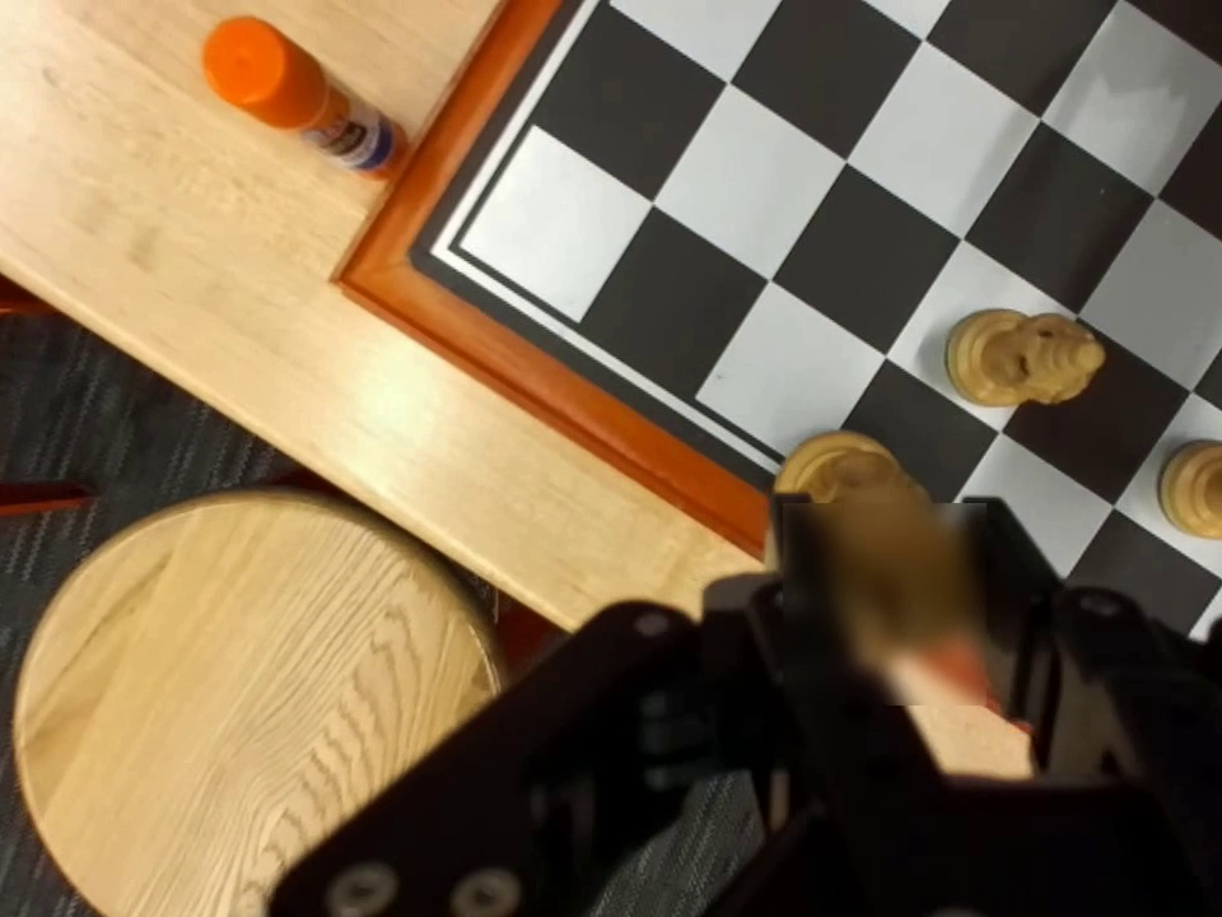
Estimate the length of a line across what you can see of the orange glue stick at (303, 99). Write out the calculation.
True size ~ 1.6 cm
Opposite edges: (287, 129), (322, 68)
Size in the image = sqrt((322 - 287)**2 + (129 - 68)**2) = 70 px
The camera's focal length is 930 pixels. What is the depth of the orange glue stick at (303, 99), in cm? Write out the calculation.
Distance = focal length * true size / size in the image = 930 * 1.6 / 70 = 21.3 cm
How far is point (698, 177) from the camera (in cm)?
26.3
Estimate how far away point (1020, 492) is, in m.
0.27
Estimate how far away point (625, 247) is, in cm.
26.4
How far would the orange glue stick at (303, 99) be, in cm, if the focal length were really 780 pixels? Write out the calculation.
Distance = focal length * true size / size in the image = 780 * 1.6 / 70 = 17.8 cm
